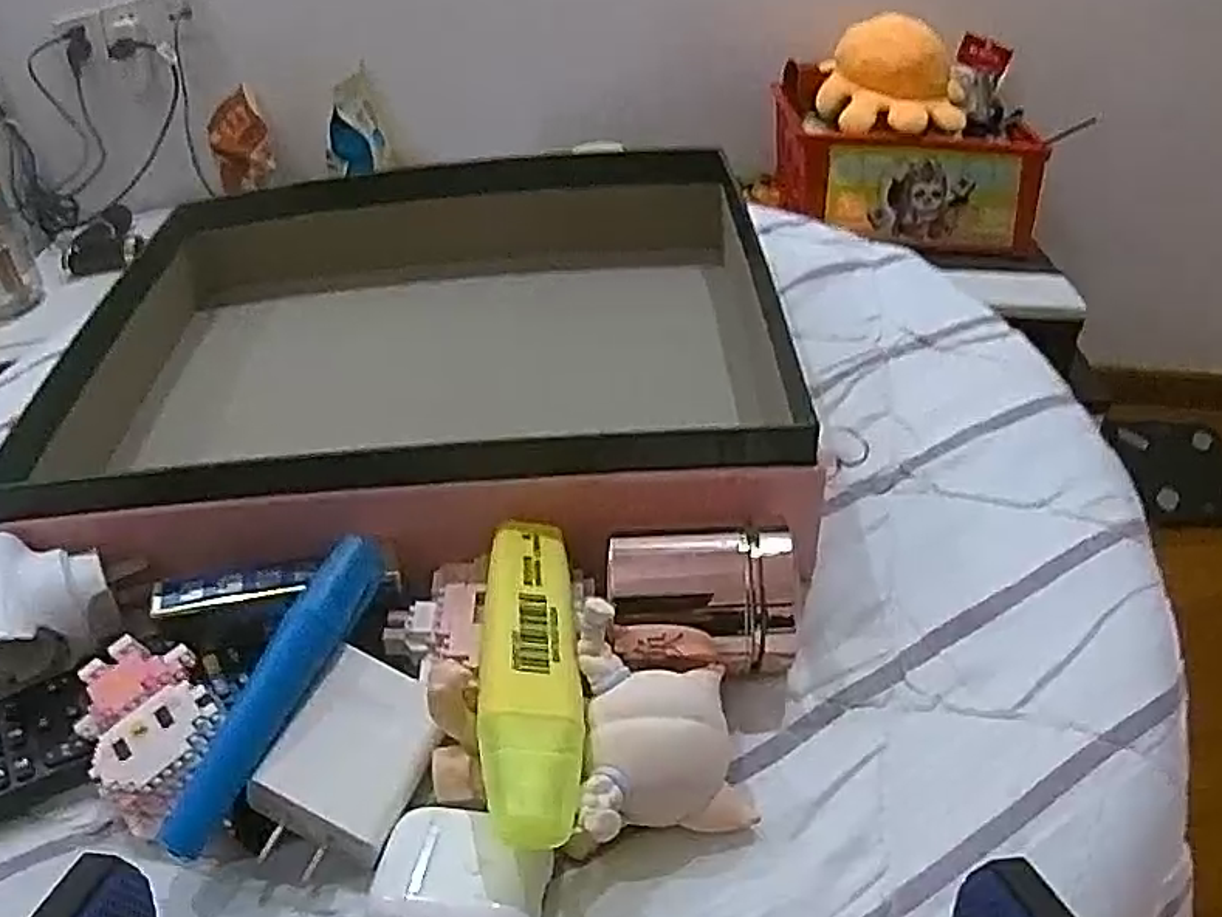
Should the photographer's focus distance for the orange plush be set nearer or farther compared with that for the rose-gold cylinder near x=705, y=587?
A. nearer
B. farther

B

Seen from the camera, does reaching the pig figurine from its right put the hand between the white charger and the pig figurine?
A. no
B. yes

A

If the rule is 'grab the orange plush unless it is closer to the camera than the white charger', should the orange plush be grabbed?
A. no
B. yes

B

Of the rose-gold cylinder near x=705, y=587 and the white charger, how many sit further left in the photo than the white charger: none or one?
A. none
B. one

A

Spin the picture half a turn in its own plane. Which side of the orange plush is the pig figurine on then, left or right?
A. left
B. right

B

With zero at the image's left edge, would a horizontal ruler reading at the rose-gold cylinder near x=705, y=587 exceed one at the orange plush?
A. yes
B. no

B

